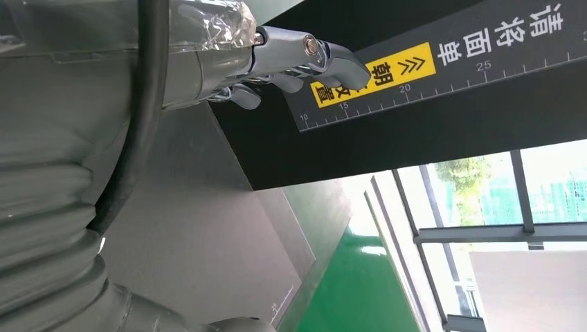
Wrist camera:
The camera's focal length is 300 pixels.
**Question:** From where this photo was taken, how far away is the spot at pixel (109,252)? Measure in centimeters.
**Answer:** Its depth is about 19.8 centimeters.

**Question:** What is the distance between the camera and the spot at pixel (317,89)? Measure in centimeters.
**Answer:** The depth is 24.1 centimeters.

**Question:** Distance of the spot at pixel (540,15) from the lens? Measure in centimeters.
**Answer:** Approximately 16.0 centimeters.

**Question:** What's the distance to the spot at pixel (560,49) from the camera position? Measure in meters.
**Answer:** Its depth is about 0.162 meters.

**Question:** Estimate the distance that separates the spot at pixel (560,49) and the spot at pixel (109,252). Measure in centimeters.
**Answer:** Looks like 29.8 centimeters.

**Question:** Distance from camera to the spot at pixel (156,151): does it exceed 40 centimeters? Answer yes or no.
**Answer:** No

